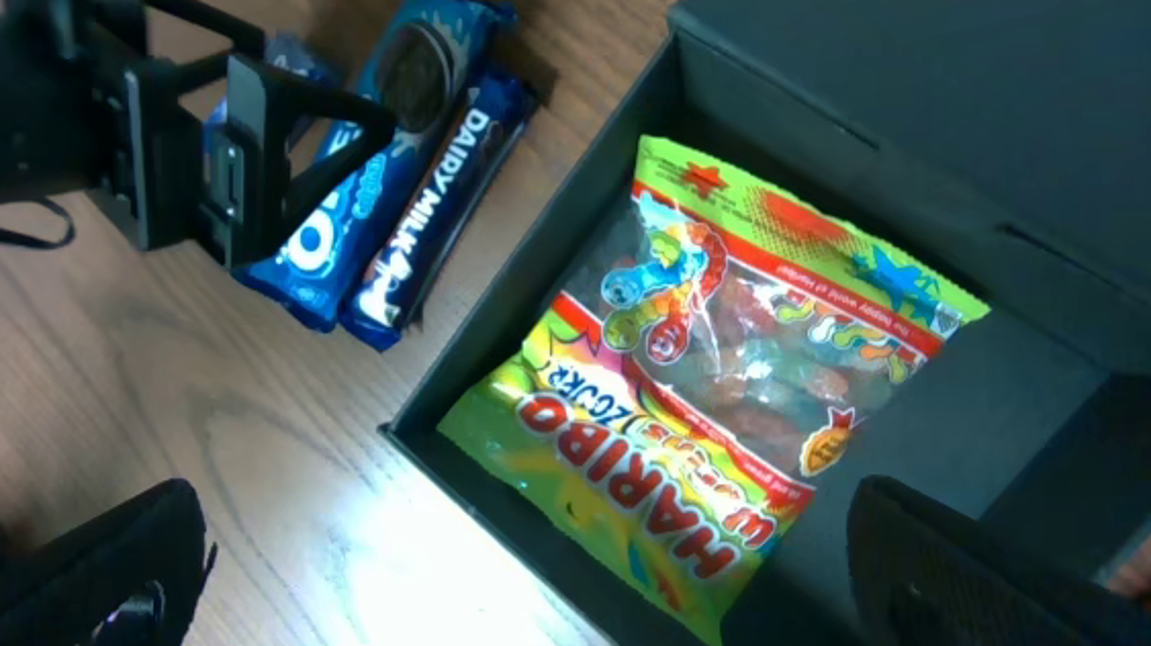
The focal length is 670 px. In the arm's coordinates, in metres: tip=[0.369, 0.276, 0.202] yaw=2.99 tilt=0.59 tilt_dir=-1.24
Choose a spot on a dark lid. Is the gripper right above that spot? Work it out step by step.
Dark lid: pixel (974, 37)
Going straight down, the gripper lands at: (650, 412)
Error right in the picture ~ 0.109 m
Error up in the picture ~ 0.128 m
Picture right, in the arm's axes = (cos(yaw), sin(yaw)) = (cos(2.99), sin(2.99)) = (-0.989, 0.151)
Picture up, in the arm's axes = (-sin(yaw), cos(yaw)) = (-0.151, -0.989)
Move = error right * picture right + error up * picture up = 0.109 * (-0.989, 0.151) + 0.128 * (-0.151, -0.989) = (-0.127, -0.110) m
Target = tip + move = (0.369, 0.276) + (-0.127, -0.110) = (0.242, 0.166) m
Length of the move = sqrt((-0.127)**2 + (-0.110)**2) = 0.168 m
Lined up (within 0.02 m)? 0.168 >= 0.02, so no
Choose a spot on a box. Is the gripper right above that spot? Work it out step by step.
Box: pixel (822, 76)
Going straight down, the gripper lands at: (650, 412)
Error right in the picture ~ 0.061 m
Error up in the picture ~ 0.112 m
Picture right, in the arm's axes = (cos(yaw), sin(yaw)) = (cos(2.99), sin(2.99)) = (-0.989, 0.151)
Picture up, in the arm's axes = (-sin(yaw), cos(yaw)) = (-0.151, -0.989)
Move = error right * picture right + error up * picture up = 0.061 * (-0.989, 0.151) + 0.112 * (-0.151, -0.989) = (-0.077, -0.102) m
Target = tip + move = (0.369, 0.276) + (-0.077, -0.102) = (0.292, 0.174) m
Length of the move = sqrt((-0.077)**2 + (-0.102)**2) = 0.128 m
Lined up (within 0.02 m)? 0.128 >= 0.02, so no
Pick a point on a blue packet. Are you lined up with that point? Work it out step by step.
Blue packet: pixel (383, 305)
Going straight down, the gripper lands at: (650, 412)
Error right in the picture ~ -0.124 m
Error up in the picture ~ 0.045 m
Picture right, in the arm's axes = (cos(yaw), sin(yaw)) = (cos(2.99), sin(2.99)) = (-0.989, 0.151)
Picture up, in the arm's axes = (-sin(yaw), cos(yaw)) = (-0.151, -0.989)
Move = error right * picture right + error up * picture up = -0.124 * (-0.989, 0.151) + 0.045 * (-0.151, -0.989) = (0.116, -0.063) m
Target = tip + move = (0.369, 0.276) + (0.116, -0.063) = (0.485, 0.213) m
Length of the move = sqrt(0.116**2 + (-0.063)**2) = 0.132 m
Lined up (within 0.02 m)? 0.132 >= 0.02, so no
